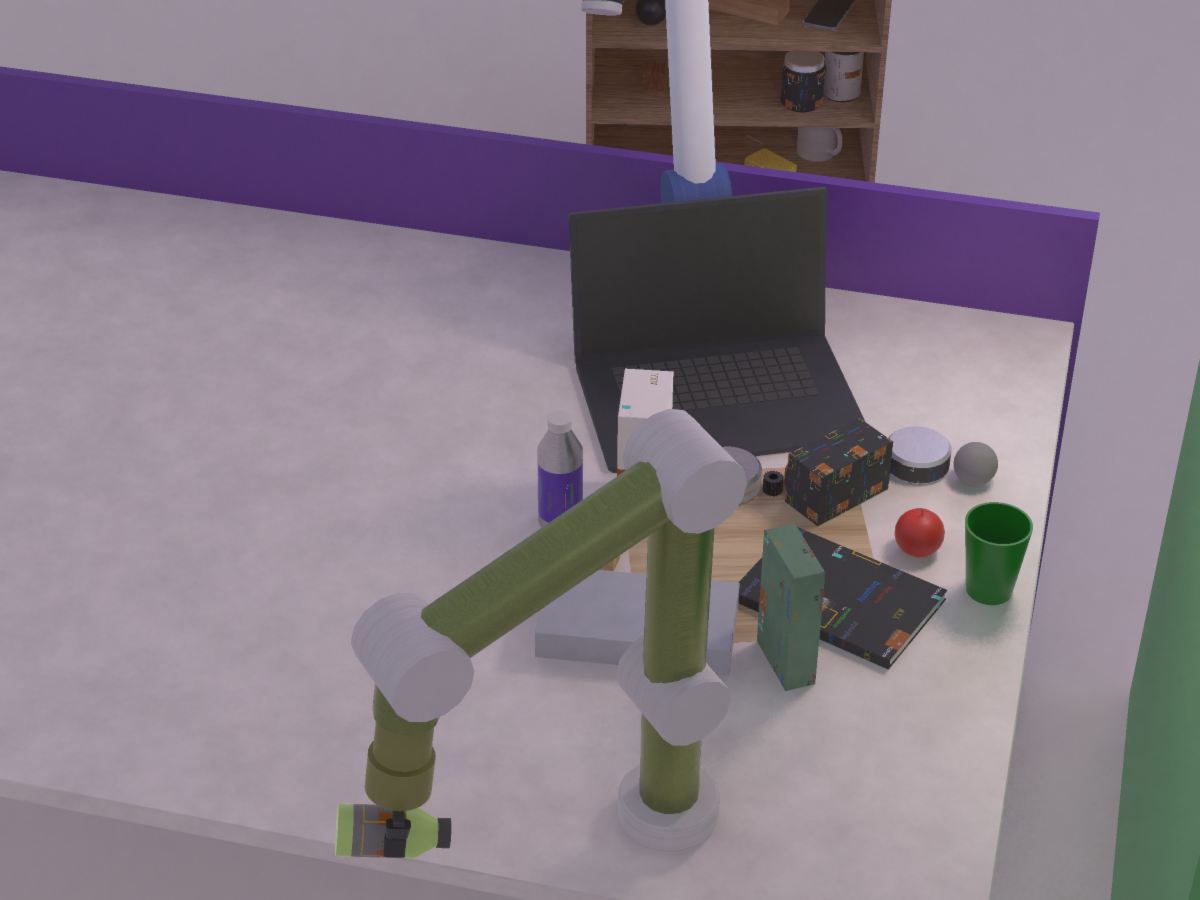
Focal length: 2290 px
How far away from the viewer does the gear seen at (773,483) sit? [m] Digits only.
2.92
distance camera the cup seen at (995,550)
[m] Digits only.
2.70
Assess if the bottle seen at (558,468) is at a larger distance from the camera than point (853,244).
no
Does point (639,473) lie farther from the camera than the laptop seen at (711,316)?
no
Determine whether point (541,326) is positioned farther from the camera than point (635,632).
yes
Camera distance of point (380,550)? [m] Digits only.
2.84
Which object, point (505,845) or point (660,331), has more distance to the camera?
point (660,331)
